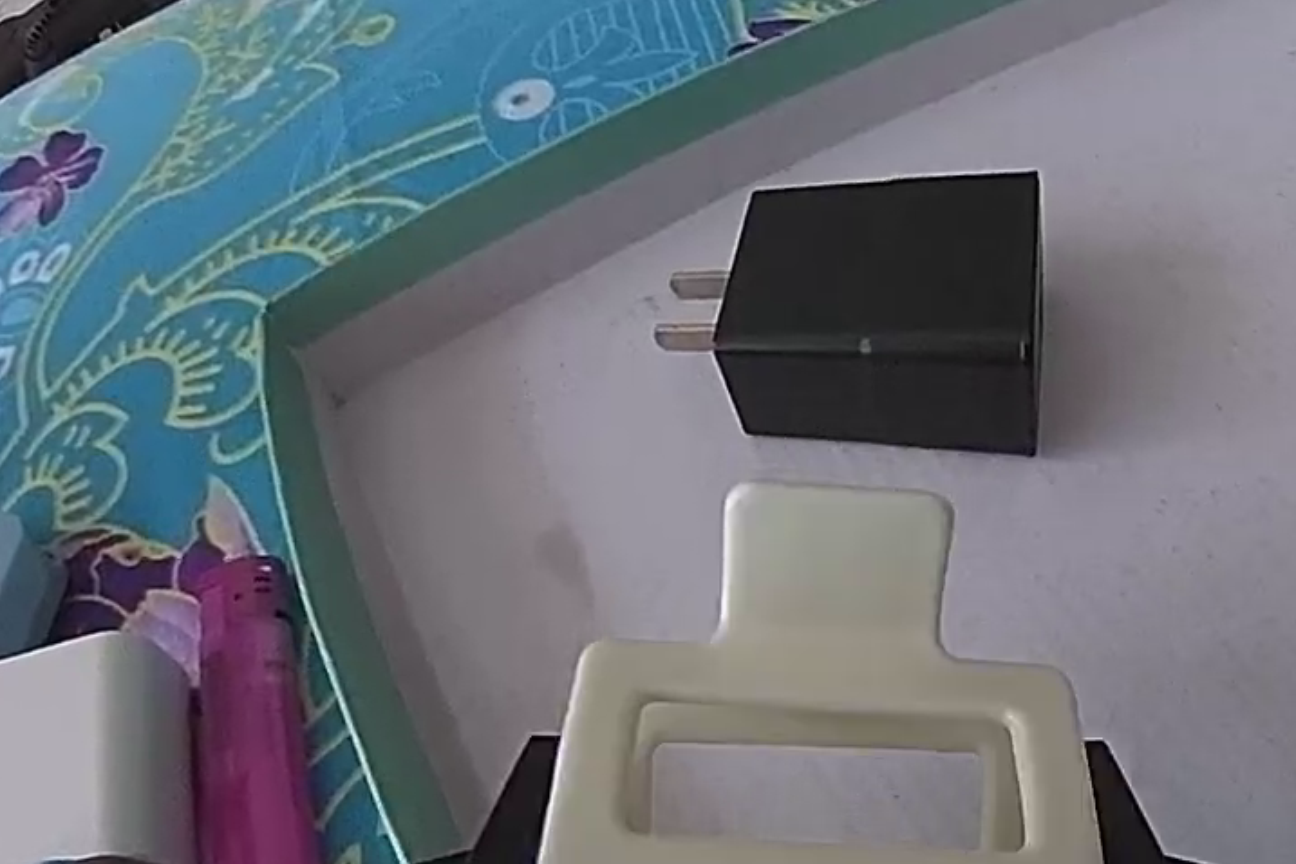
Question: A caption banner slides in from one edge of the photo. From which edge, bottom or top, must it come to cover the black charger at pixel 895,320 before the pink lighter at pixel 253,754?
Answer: Top

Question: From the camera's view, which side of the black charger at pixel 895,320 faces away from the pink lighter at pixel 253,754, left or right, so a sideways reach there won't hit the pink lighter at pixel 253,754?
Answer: Right

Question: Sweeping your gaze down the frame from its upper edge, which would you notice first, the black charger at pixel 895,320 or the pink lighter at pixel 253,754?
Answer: The black charger

